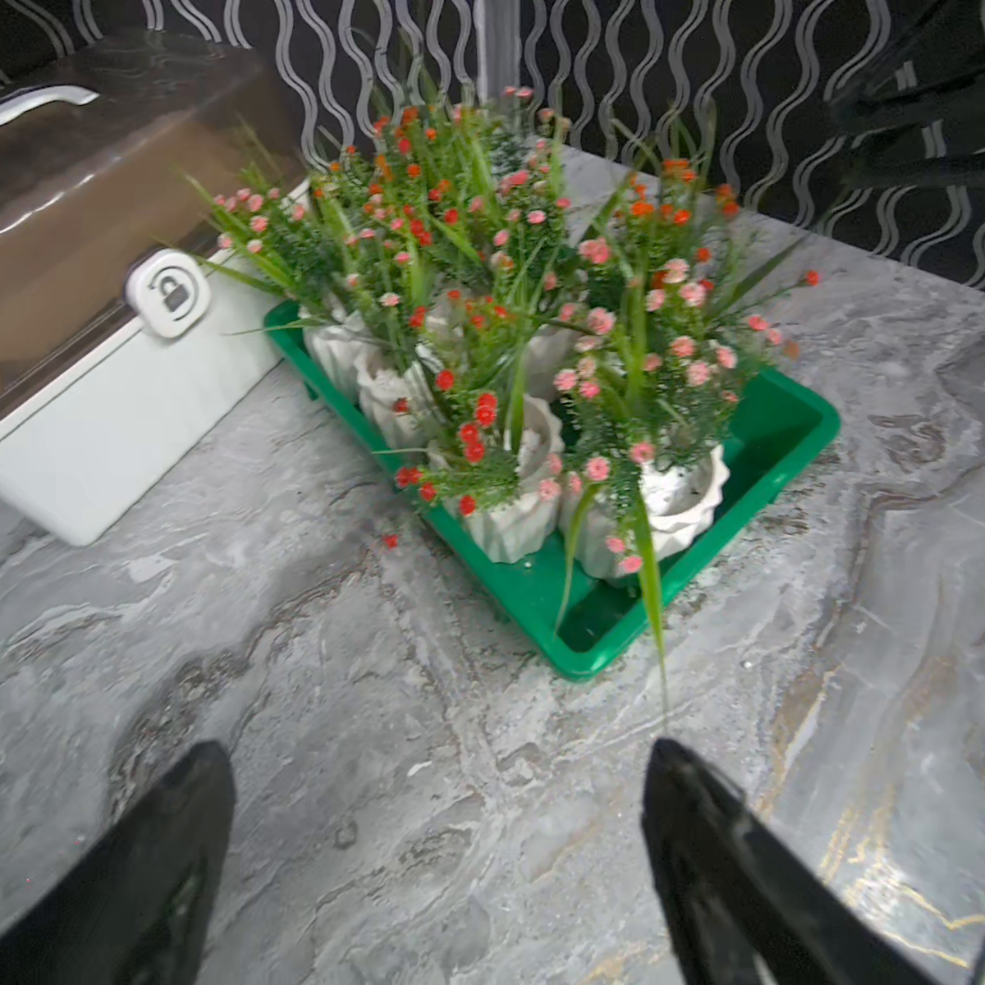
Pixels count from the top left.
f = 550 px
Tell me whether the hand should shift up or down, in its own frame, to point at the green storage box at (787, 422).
Down
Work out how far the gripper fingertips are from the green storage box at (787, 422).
~37.7cm
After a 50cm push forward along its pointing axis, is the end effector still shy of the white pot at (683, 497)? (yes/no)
No
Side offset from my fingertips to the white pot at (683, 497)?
14.2cm to the right
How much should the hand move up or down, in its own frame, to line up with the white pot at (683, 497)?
7.2cm down
